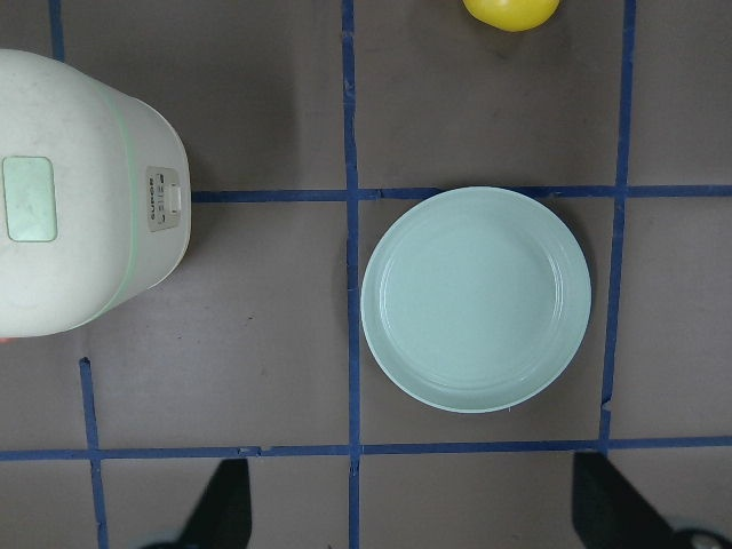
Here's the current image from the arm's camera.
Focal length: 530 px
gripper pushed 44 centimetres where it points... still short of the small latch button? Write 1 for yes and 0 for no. 0
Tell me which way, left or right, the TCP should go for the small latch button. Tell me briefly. Left.
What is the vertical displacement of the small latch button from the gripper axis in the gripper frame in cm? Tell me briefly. Estimate: 9.3 centimetres up.
